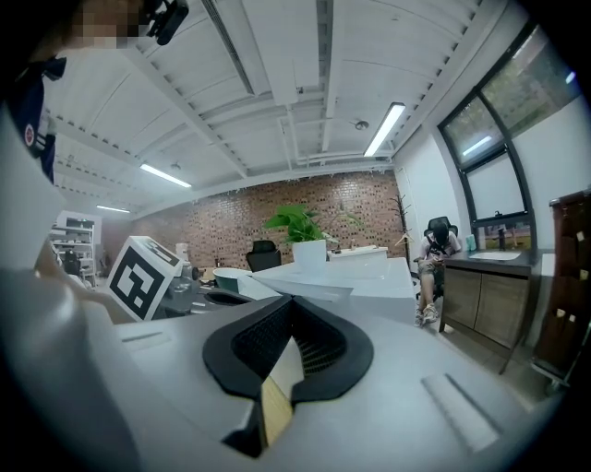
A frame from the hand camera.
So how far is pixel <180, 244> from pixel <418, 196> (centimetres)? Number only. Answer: 521.4
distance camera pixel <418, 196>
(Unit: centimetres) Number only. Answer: 206.4
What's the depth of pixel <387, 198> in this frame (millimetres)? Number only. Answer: 2653
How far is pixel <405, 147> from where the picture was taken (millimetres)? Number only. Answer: 2081
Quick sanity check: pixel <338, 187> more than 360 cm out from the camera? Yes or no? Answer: No.
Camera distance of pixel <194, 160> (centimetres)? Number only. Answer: 229.0
